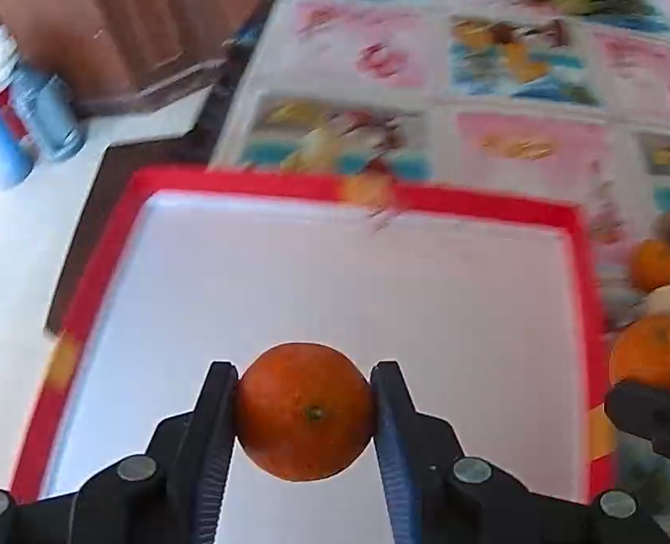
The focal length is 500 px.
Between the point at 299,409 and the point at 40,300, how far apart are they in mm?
1307

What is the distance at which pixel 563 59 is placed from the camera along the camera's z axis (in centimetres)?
37.1

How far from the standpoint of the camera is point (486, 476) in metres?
0.077

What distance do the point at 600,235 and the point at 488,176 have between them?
0.083 m

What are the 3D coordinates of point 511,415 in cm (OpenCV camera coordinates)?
(8.5, 6.9, 22.1)

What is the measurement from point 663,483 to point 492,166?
0.221m

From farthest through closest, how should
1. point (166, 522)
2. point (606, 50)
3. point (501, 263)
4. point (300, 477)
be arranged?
point (606, 50) → point (501, 263) → point (300, 477) → point (166, 522)

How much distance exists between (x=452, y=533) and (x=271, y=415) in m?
0.046

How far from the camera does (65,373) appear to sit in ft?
0.714

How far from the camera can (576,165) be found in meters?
0.308

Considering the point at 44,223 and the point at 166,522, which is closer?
the point at 166,522

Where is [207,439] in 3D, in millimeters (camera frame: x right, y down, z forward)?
(-23, 31, 85)

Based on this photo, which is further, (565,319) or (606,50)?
(606,50)

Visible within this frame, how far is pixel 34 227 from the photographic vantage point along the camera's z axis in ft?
4.244

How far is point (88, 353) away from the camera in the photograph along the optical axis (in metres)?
0.235

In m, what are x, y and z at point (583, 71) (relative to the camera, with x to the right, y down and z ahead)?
(0.217, -0.169, 0.362)

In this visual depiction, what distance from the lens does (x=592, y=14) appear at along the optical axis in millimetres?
415

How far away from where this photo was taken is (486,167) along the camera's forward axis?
1.022 ft

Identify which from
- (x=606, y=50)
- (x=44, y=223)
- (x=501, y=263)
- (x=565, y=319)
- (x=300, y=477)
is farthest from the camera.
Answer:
(x=44, y=223)

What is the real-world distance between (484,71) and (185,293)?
28.8cm

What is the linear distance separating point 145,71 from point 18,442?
1.157m

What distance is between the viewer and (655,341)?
0.136 m

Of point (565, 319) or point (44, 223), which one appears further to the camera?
point (44, 223)
